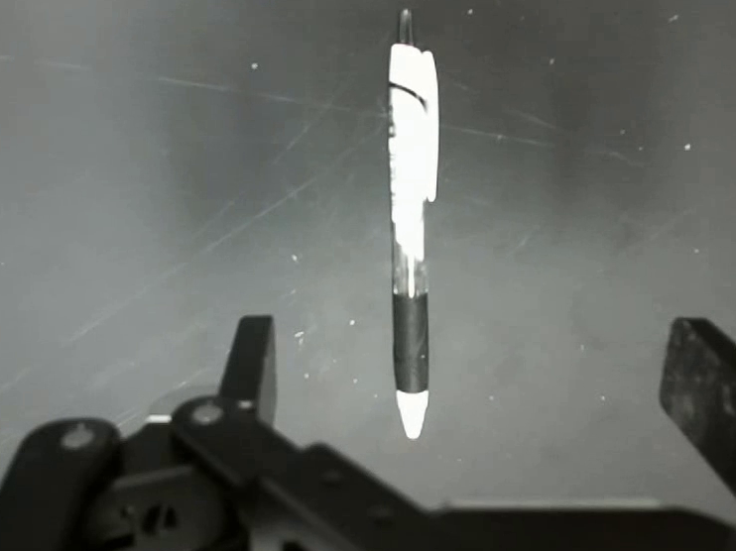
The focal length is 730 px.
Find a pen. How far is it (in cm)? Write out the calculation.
Position in the image: (409, 196)
Edges: (413, 44), (413, 438)
Apparent size = 438 - 44 = 394 px
Physical size ≈ 13.1 cm
Depth = focal length × physical size / apparent size = 730 × 13.1 / 394 = 24.3 cm
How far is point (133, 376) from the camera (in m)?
0.247
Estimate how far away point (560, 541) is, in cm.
8.9
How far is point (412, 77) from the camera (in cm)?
21.2
